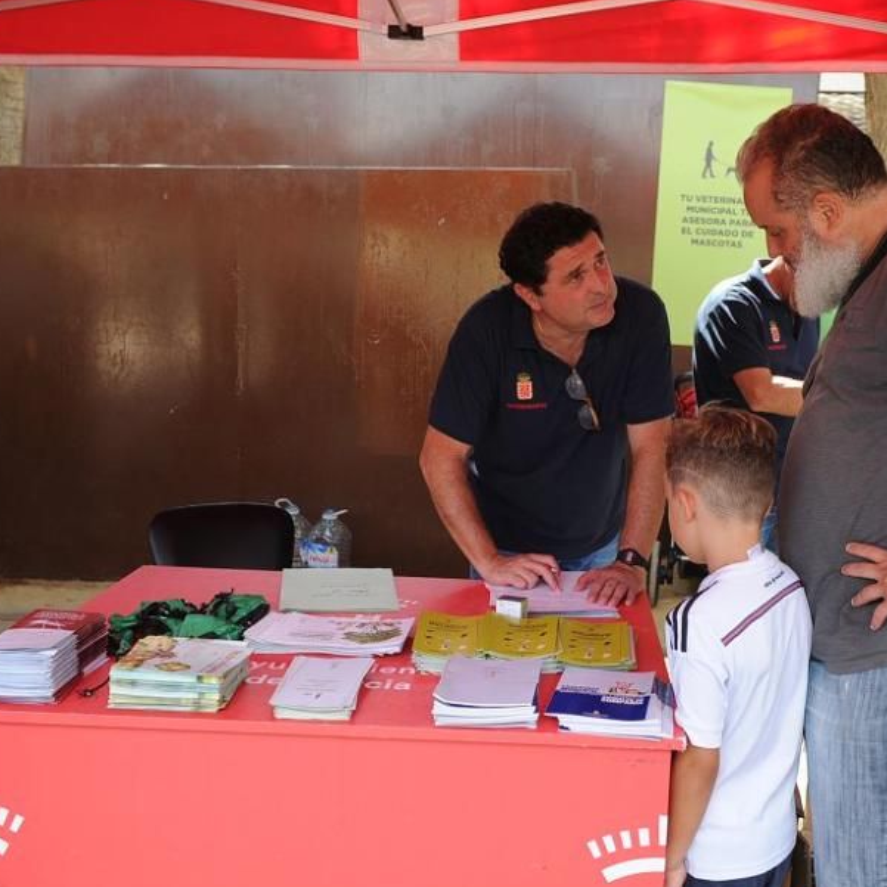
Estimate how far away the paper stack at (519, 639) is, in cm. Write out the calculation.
Endpoints: (480, 642), (558, 642)
Physical size ≈ 16.1 cm
Size in the image = 558 - 480 = 78 px
Focal length ≈ 1110 px
Distance from the camera = focal length * physical size / size in the image = 1110 * 16.1 / 78 = 229.1 cm
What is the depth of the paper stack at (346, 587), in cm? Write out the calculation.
Endpoints: (279, 589), (397, 589)
Physical size ≈ 28.4 cm
Size in the image = 397 - 279 = 118 px
Distance from the camera = focal length * physical size / size in the image = 1110 * 28.4 / 118 = 267.2 cm
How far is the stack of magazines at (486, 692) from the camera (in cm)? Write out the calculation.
Endpoints: (433, 691), (537, 694)
Physical size ≈ 18.4 cm
Size in the image = sqrt((537 - 433)^2 + (694 - 691)^2) = 104 px
Distance from the camera = focal length * physical size / size in the image = 1110 * 18.4 / 104 = 196.4 cm
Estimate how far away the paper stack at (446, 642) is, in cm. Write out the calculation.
Endpoints: (411, 642), (479, 642)
Physical size ≈ 14.1 cm
Size in the image = 479 - 411 = 68 px
Distance from the camera = focal length * physical size / size in the image = 1110 * 14.1 / 68 = 230.2 cm
